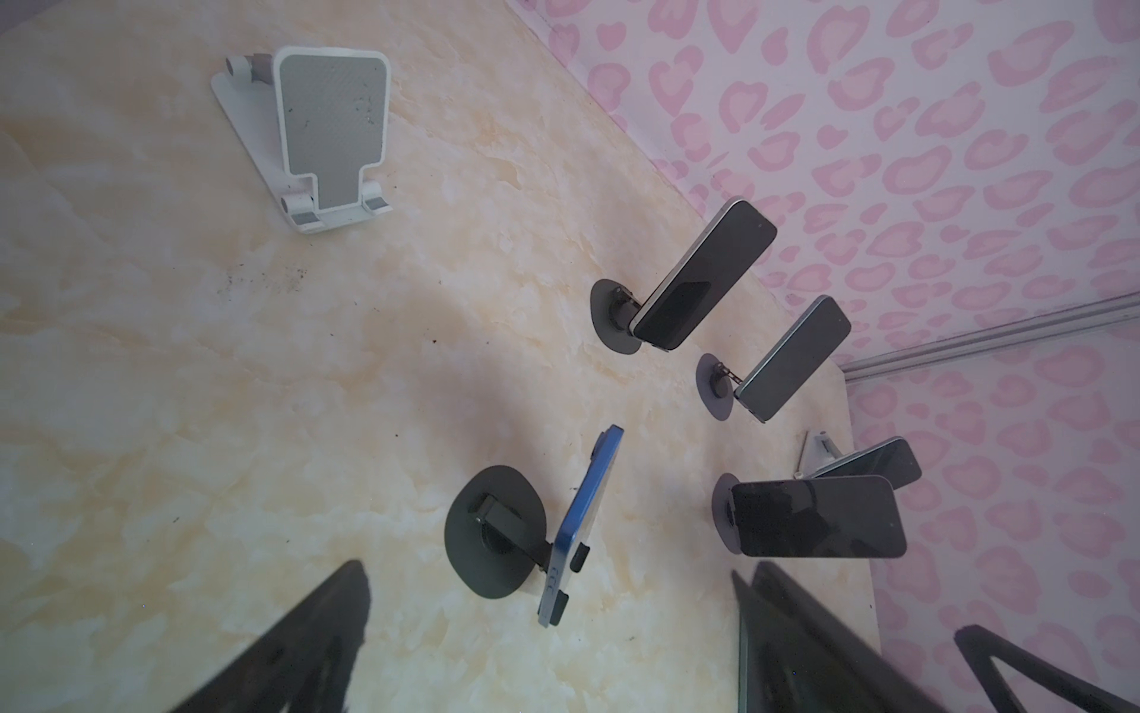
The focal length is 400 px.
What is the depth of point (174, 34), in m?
0.257
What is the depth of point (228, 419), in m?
0.224
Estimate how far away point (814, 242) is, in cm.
68.4
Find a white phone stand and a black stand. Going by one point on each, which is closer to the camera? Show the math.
White phone stand: at (303, 100), depth ≈ 21.5 cm
Black stand: at (615, 305), depth ≈ 45.1 cm
Compare the depths: 21.5 < 45.1
Closer to the camera: white phone stand
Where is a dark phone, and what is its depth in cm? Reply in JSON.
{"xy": [837, 516], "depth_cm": 39.9}
